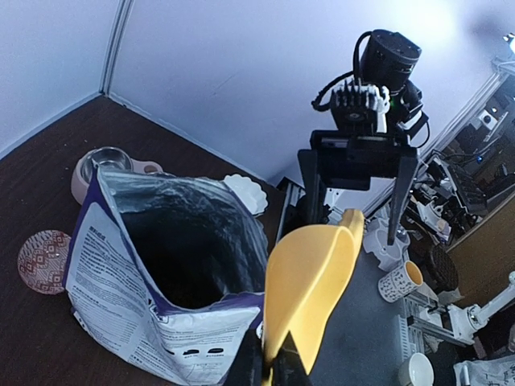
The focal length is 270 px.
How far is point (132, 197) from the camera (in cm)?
24.8
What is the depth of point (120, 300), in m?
0.266
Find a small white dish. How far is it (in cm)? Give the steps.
Location: (249, 192)
Opposite edges: (233, 174), (264, 209)
Span in pixels = √((264 − 233)² + (209 − 174)²) = 47 px
Physical span ≈ 12.5 cm
Depth = focal length × physical span / span in pixels = 270 × 12.5 / 47 = 71.8 cm
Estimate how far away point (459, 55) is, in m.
0.541
